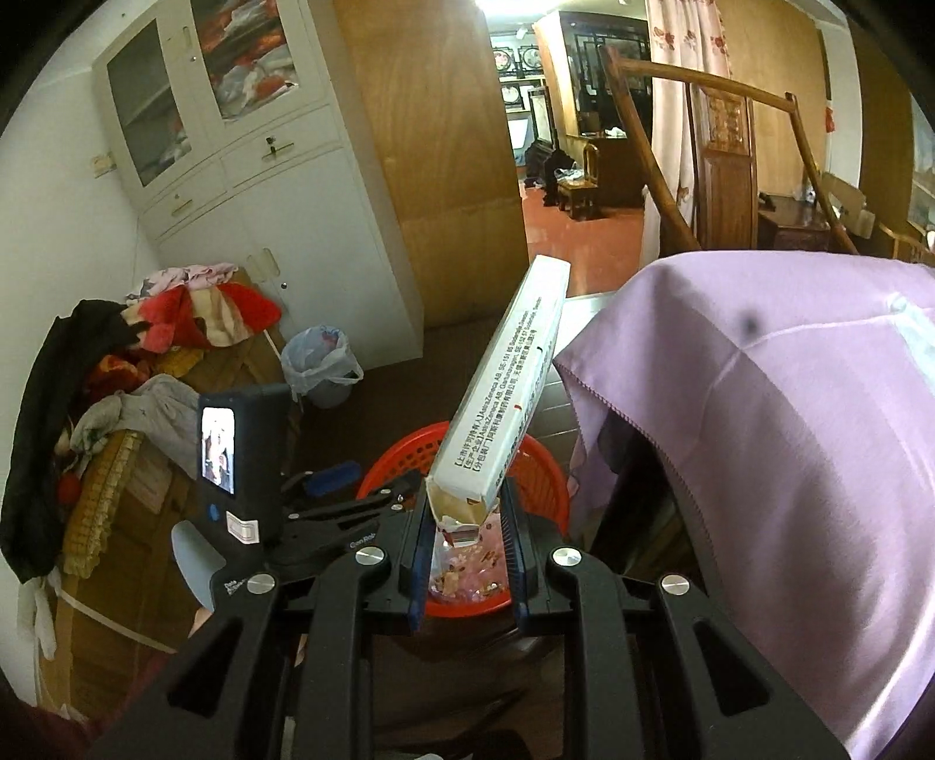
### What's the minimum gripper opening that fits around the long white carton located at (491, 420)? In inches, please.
0.9 inches

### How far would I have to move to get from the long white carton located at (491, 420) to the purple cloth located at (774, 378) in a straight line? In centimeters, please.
12.8 centimeters

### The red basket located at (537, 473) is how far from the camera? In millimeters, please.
364 millimeters

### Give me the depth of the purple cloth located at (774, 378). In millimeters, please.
116 millimeters

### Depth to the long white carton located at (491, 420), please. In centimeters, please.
11.0 centimeters

